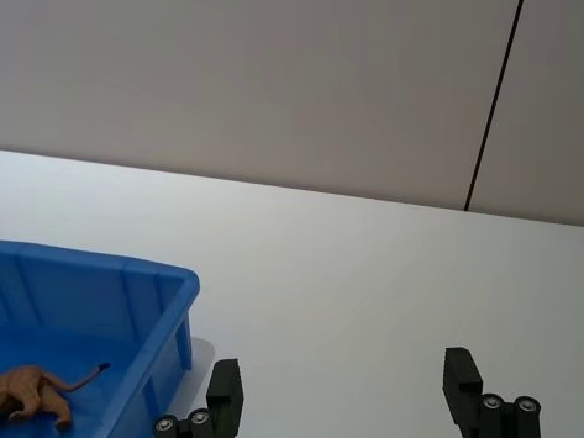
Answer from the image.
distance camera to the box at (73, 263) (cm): 33.0
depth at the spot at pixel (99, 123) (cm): 59.5
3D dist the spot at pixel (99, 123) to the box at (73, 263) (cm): 31.2
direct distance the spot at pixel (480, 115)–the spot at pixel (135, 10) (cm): 37.0
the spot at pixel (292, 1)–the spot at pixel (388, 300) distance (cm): 29.9
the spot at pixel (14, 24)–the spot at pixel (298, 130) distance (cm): 32.2
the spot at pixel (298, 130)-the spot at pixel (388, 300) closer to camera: spot at pixel (388, 300)
